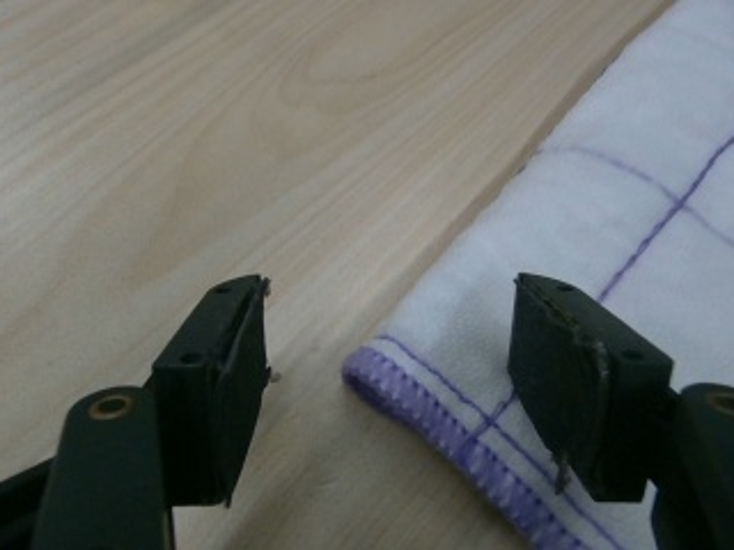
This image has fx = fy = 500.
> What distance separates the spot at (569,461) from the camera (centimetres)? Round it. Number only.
8
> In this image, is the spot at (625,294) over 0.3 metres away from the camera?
No.
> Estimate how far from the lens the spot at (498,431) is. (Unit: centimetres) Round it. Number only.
10
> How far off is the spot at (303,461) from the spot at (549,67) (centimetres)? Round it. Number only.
15
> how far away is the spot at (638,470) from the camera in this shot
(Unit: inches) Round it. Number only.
3
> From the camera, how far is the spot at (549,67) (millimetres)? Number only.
173
